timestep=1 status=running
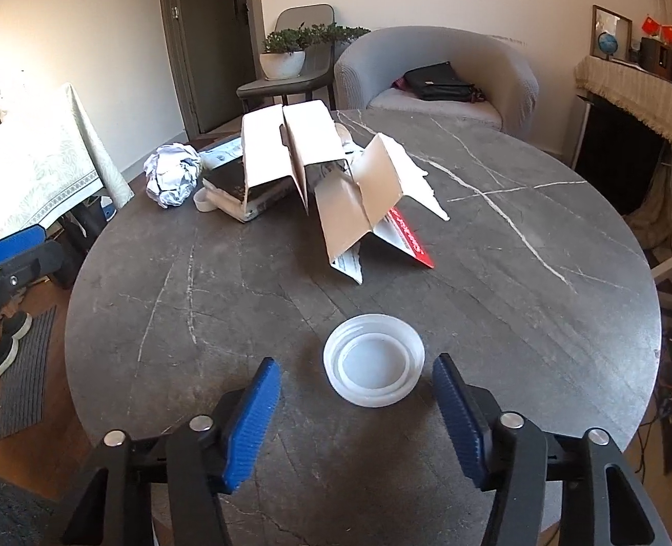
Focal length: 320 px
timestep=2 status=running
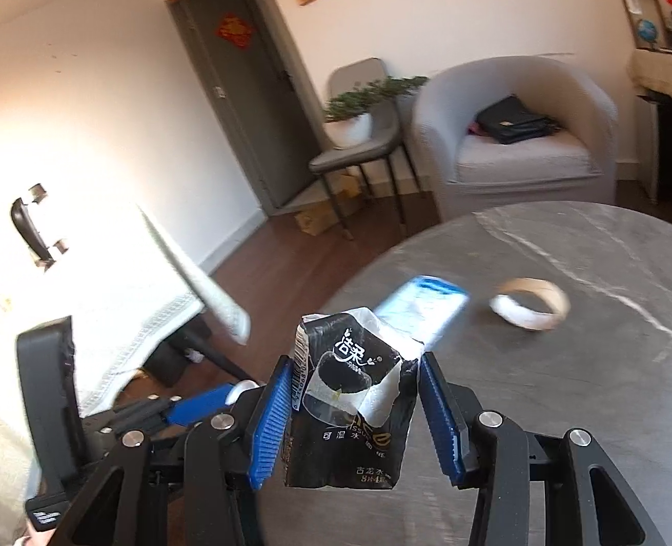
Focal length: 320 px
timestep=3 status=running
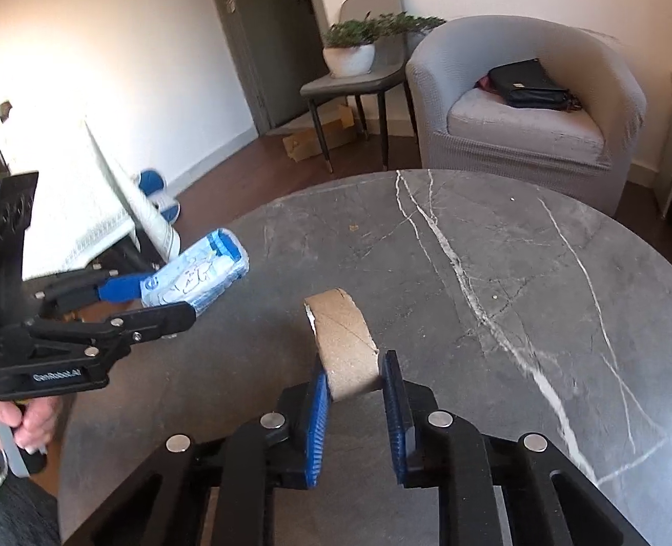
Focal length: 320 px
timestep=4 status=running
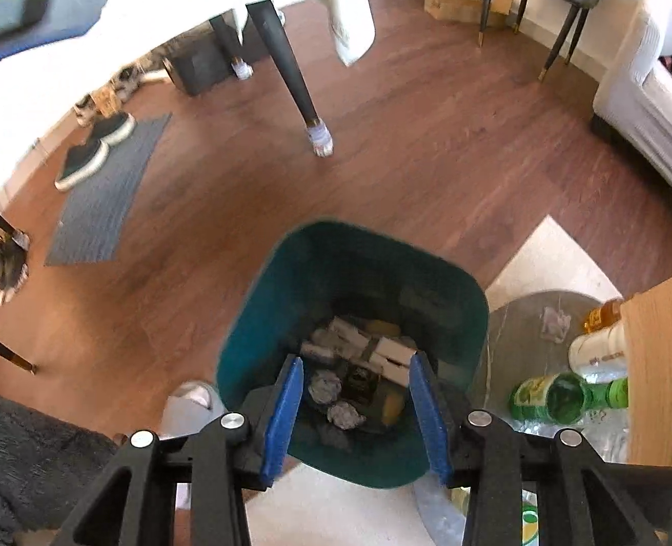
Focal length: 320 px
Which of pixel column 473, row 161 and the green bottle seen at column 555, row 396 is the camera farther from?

pixel column 473, row 161

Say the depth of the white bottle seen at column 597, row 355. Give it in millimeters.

302

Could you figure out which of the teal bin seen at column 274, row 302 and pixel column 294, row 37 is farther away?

pixel column 294, row 37

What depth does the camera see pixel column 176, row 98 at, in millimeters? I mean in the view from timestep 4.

934

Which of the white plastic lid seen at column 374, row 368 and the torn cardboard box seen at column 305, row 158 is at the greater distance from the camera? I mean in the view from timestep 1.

torn cardboard box

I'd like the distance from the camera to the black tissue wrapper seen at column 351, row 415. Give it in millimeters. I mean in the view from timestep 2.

98

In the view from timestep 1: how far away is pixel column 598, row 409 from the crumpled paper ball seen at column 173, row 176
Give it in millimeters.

320

